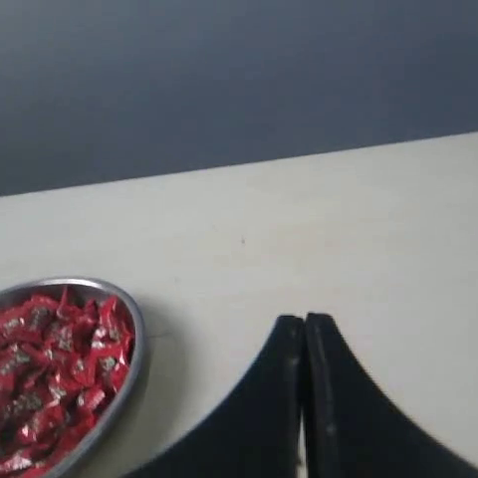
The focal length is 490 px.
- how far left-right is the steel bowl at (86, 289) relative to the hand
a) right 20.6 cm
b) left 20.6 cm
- b
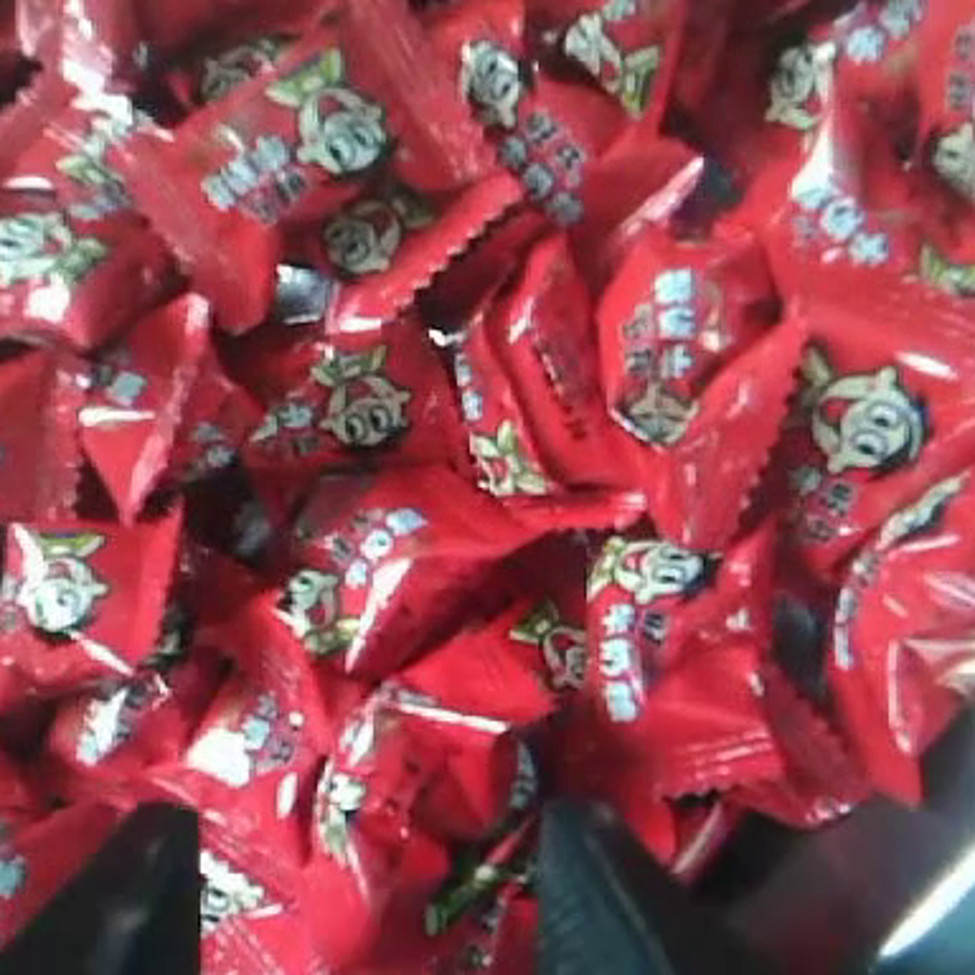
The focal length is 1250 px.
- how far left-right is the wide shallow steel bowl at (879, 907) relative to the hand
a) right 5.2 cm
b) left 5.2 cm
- a
